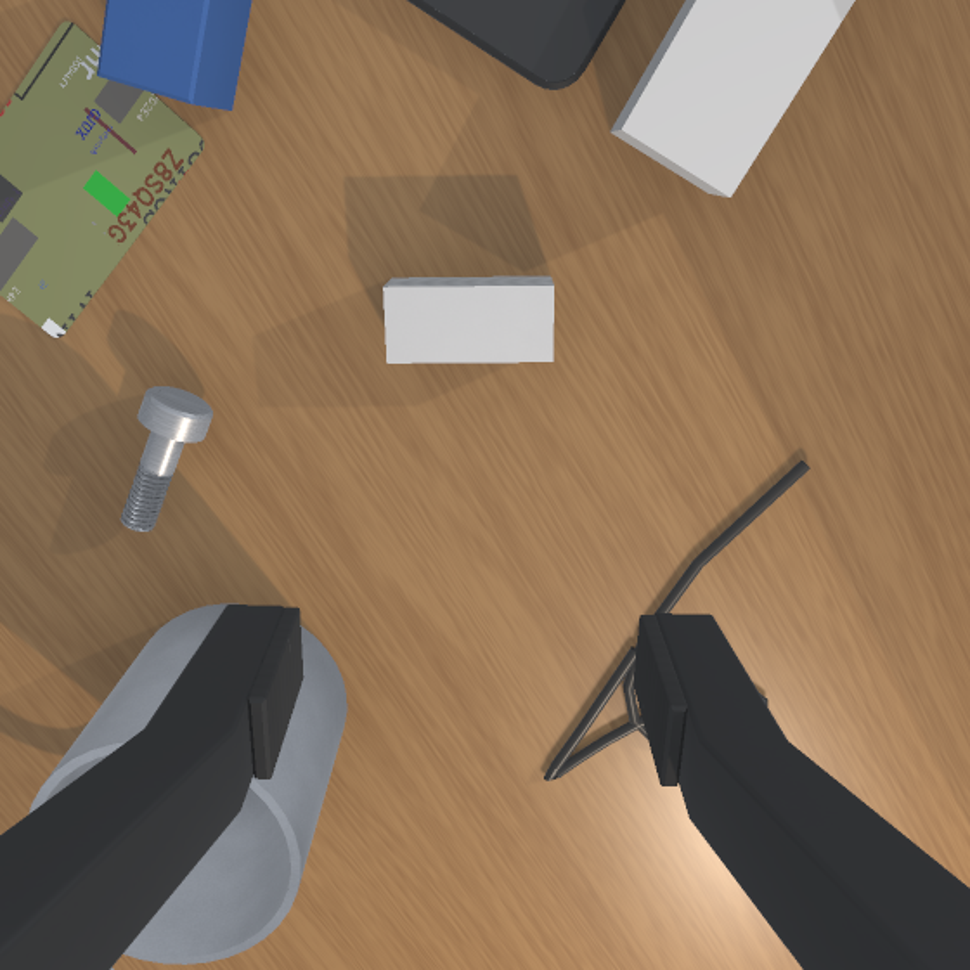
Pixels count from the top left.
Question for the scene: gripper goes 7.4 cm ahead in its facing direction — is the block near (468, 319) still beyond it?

Yes

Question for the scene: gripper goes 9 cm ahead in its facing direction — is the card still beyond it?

Yes

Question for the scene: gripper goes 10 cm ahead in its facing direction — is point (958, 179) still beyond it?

Yes

